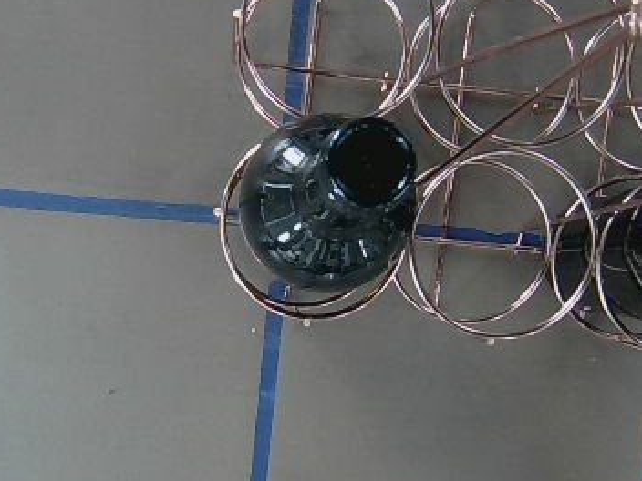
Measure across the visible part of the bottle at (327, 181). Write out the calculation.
Real size ≈ 6.9 cm
Edge pixels: (327, 115), (327, 290)
Apparent size = 290 - 115 = 175 px
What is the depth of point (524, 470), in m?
0.515
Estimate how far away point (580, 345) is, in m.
0.507
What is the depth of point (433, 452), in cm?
51.3
